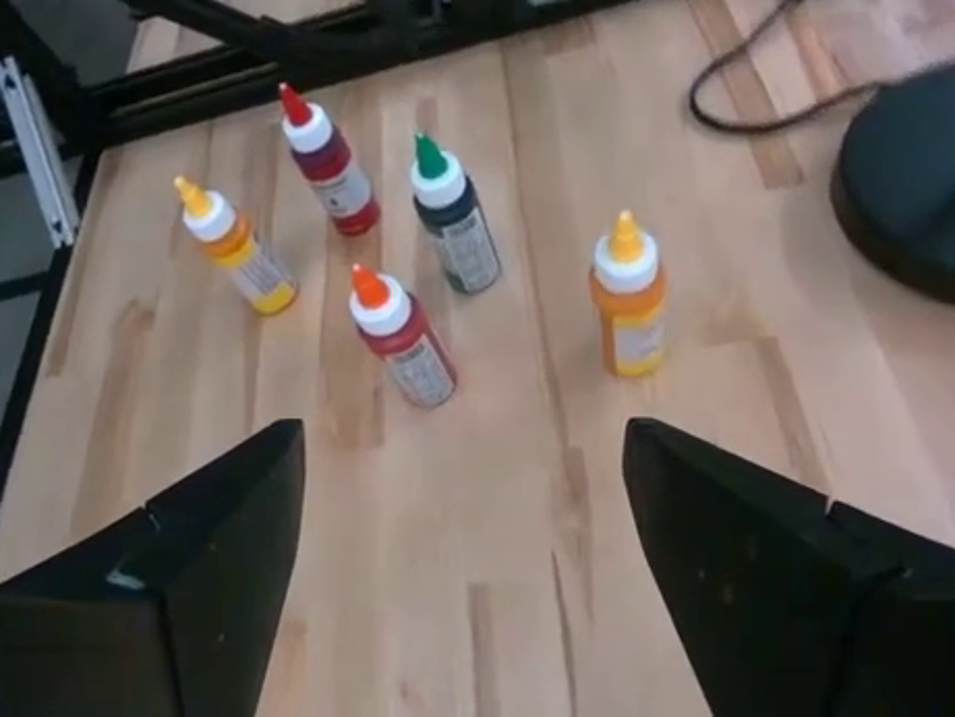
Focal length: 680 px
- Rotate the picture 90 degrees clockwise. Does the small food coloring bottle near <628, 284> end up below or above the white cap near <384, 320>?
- Below.
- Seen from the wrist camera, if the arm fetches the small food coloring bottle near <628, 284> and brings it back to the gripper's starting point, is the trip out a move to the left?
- No.
